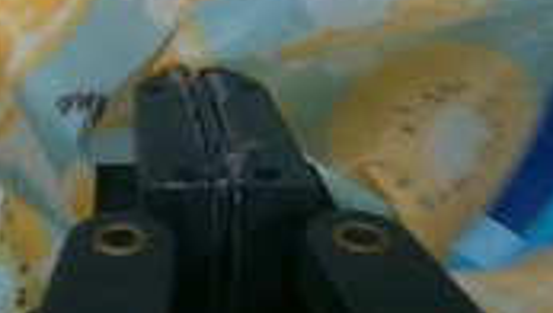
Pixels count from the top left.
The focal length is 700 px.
**Pixel column 404, row 142 vs pixel column 209, row 225, which is nearer the lens?**
Pixel column 209, row 225

**What is the depth value of pixel column 292, row 266?**
81 mm

**Estimate the camera's range to pixel column 436, row 151.**
139 mm

**Depth reading at pixel column 250, row 129?**
91 mm

**More than 200 mm between the camera and pixel column 391, row 161?**
No

**Guess how far pixel column 84, row 311 is from the lens.**
61 mm

**What is the Euclidean distance between pixel column 404, row 142 and pixel column 292, row 266?**
62 mm

**Next, the distance between pixel column 391, row 161 and pixel column 84, row 311.**
82 mm

